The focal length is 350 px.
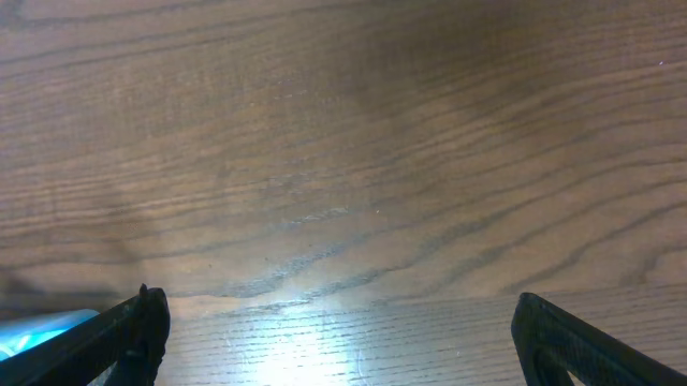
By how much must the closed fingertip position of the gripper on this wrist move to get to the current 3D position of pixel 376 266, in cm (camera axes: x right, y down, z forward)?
(2.3, 1.3, 12.8)

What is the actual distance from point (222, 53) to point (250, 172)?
0.275ft

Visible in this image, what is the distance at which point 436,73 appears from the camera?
0.702ft

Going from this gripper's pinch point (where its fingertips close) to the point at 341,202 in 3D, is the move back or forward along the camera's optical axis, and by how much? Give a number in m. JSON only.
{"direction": "forward", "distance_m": 0.130}

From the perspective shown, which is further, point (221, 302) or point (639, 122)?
point (221, 302)

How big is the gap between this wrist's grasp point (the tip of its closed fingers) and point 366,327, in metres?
0.141

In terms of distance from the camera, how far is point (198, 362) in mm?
245

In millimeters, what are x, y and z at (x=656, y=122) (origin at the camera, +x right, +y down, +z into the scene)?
(178, -39, 195)

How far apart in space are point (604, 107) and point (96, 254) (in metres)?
0.353

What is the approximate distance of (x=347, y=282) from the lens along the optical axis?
0.226 m

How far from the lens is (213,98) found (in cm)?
23.8

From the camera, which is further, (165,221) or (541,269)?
(165,221)

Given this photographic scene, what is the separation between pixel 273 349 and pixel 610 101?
25.9 centimetres

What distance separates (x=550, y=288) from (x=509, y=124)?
0.101 meters

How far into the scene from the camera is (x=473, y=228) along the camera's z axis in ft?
0.696

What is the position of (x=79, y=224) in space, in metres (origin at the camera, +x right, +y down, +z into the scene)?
(-0.195, 0.025, 0.259)

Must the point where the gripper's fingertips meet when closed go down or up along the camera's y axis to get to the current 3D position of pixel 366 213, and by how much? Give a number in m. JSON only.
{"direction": "up", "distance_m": 0.021}

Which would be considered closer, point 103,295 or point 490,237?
point 490,237

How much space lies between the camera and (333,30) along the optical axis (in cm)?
22.4

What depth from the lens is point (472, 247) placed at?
0.213 m

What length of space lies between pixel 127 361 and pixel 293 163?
0.160 m

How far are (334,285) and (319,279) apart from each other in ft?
0.035

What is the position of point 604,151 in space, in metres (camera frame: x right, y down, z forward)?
(0.153, -0.023, 0.199)

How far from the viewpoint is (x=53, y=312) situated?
26.5 centimetres

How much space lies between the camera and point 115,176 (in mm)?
252
